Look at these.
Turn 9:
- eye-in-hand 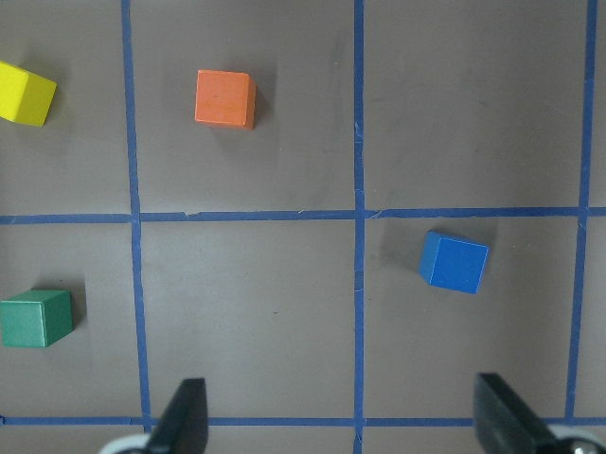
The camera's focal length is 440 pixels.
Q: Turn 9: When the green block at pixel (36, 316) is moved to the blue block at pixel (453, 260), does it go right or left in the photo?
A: Right
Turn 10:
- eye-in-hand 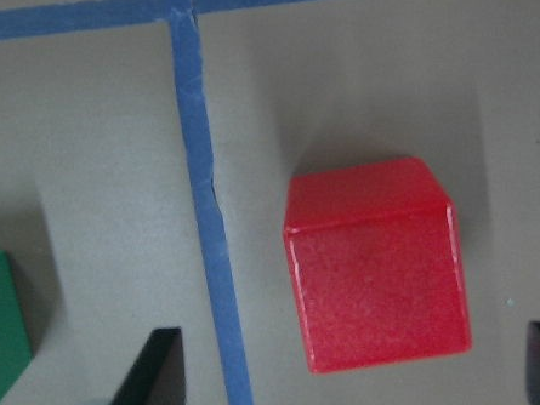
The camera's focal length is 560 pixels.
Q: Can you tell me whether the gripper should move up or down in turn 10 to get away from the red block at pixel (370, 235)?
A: Down
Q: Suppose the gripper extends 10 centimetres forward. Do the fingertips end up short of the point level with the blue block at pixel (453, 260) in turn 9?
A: Yes
